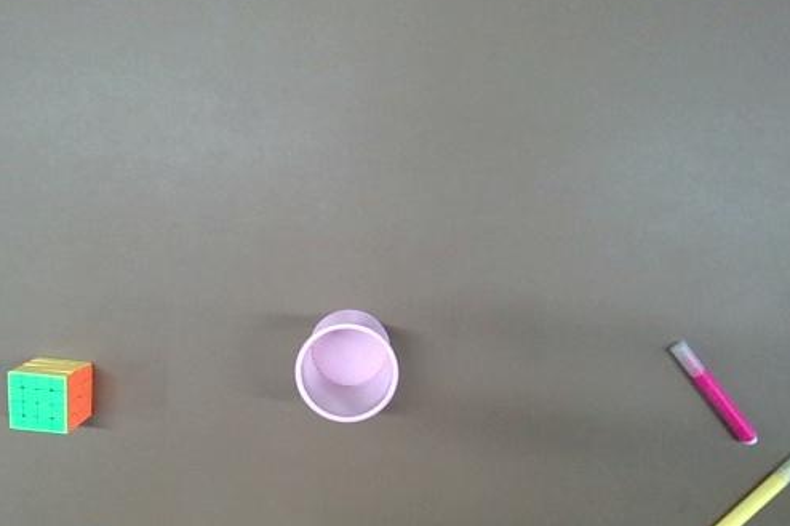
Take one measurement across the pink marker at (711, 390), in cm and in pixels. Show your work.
Physical span ≈ 13.2 cm
Endpoints: (675, 343), (753, 443)
Span in the image = sqrt((753 - 675)^2 + (443 - 343)^2) = 127 px
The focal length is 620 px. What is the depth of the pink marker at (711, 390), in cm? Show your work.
Depth = focal length * physical span / span in the image = 620 * 13.2 / 127 = 64.4 cm
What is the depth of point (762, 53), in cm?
55.8
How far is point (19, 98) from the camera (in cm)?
60.2
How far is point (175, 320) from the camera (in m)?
0.64
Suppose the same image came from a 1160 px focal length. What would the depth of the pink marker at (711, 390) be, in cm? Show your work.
Depth = focal length * physical span / span in the image = 1160 * 13.2 / 127 = 120.6 cm
